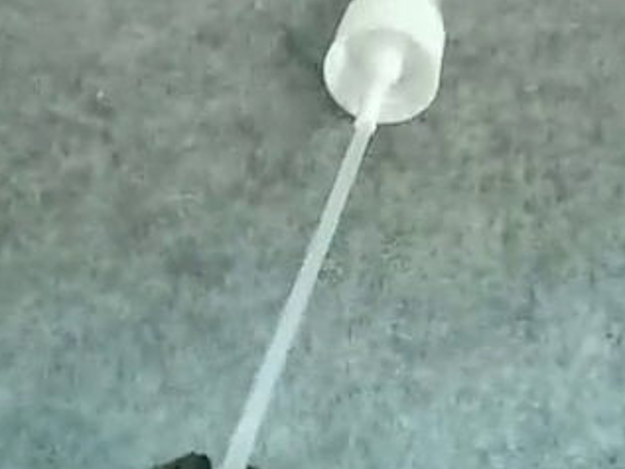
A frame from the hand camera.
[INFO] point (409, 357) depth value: 0.177 metres
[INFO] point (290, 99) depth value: 0.207 metres
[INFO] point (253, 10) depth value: 0.219 metres
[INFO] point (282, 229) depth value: 0.190 metres
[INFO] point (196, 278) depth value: 0.184 metres
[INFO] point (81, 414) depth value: 0.169 metres
